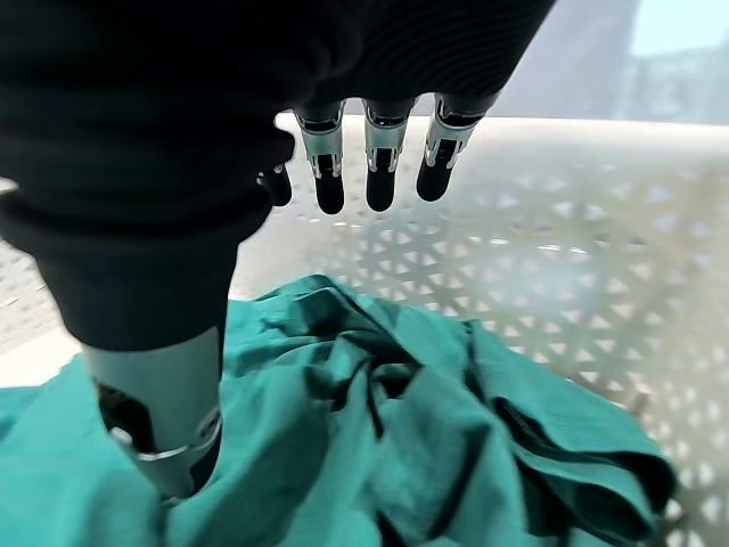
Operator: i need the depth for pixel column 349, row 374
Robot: 0.167 m.
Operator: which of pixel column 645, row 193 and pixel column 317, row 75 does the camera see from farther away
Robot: Pixel column 645, row 193.
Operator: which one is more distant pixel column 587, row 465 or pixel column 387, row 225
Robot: Pixel column 387, row 225.
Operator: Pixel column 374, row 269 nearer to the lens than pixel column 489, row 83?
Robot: No.
